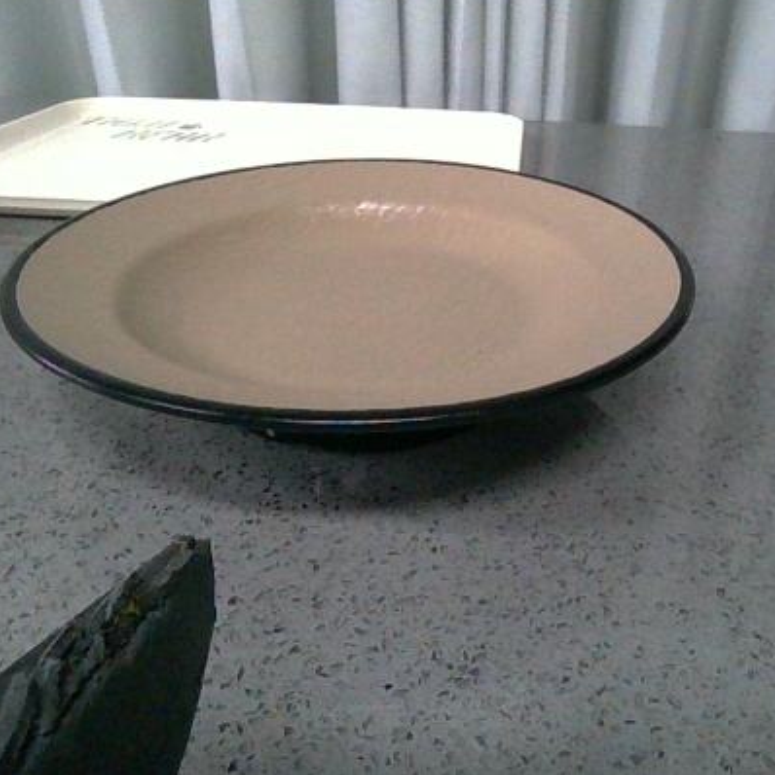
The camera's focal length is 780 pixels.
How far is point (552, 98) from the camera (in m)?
0.681
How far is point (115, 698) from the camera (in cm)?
7.5
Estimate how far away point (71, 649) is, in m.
0.075
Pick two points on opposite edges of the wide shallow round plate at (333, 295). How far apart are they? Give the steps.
Physical size ~ 20.5 cm
Edge pixels: (2, 307), (691, 285)
Size in the image = sqrt((691 - 2)**2 + (307 - 285)**2) = 689 px
